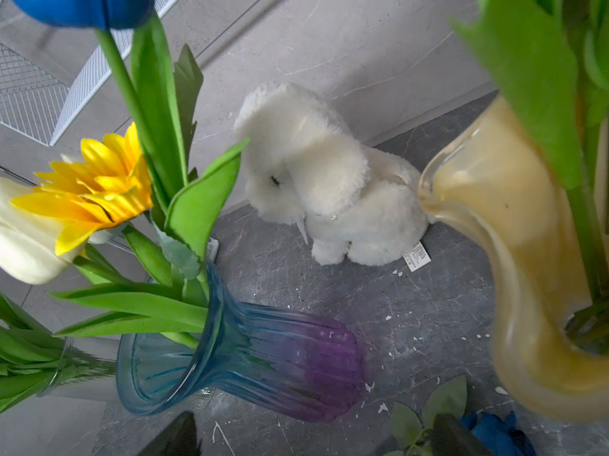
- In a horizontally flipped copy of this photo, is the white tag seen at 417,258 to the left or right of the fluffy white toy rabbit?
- left
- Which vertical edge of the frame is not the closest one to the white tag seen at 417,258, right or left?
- left
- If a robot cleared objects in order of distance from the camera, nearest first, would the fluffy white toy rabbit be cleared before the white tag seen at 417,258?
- yes
